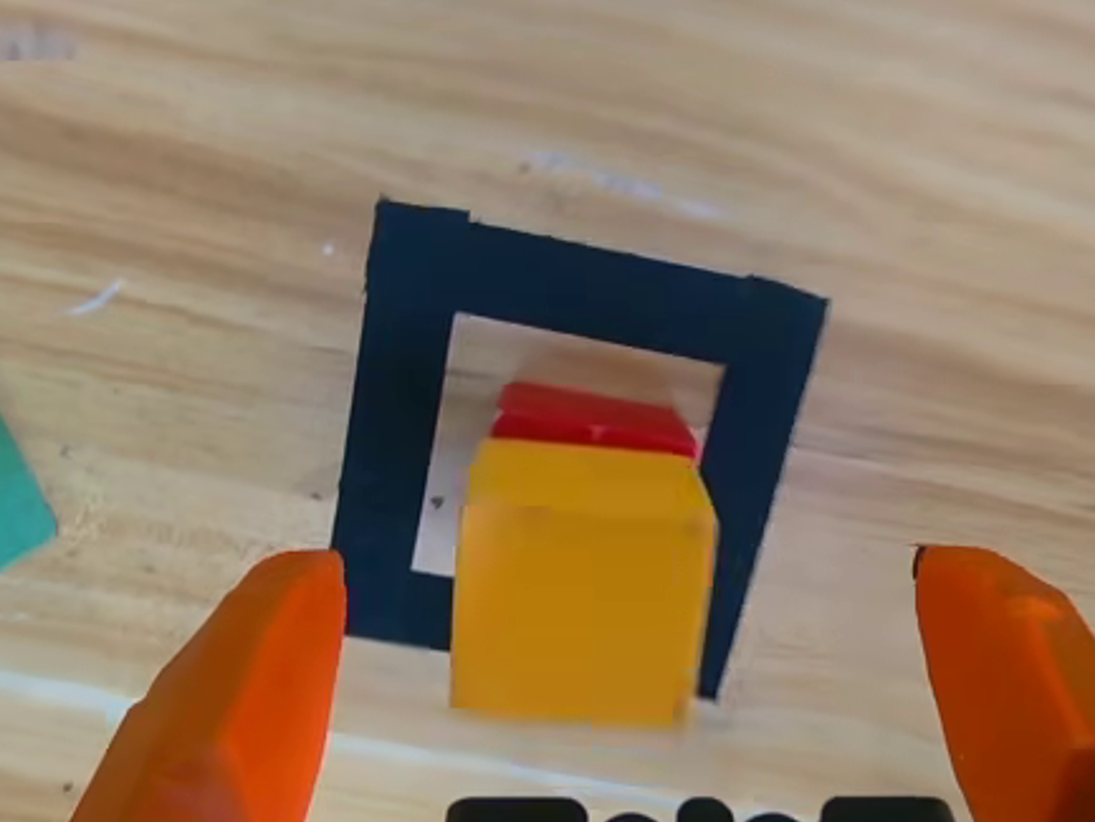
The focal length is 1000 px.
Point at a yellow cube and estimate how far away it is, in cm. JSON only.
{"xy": [587, 542], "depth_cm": 15.5}
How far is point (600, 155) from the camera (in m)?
0.21
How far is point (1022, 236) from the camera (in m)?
0.22
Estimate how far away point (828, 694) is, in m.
0.25
